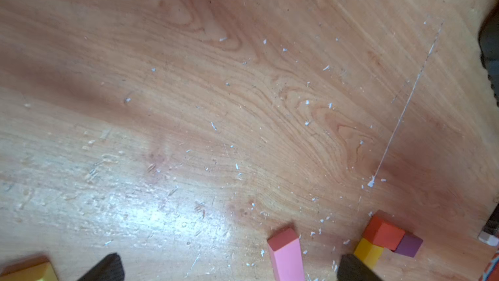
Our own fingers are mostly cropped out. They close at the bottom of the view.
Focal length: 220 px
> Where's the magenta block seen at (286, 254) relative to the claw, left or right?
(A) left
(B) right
(B)
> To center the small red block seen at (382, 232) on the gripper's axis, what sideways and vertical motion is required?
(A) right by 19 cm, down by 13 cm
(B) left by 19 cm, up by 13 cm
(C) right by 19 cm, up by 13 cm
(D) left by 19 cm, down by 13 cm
(A)
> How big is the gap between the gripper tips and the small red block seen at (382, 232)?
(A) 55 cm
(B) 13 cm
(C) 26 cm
(C)
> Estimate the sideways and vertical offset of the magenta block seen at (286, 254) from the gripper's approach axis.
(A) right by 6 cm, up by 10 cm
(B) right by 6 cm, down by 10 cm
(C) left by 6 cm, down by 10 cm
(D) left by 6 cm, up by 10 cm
(B)
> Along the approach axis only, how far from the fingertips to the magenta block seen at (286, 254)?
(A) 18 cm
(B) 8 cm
(B)
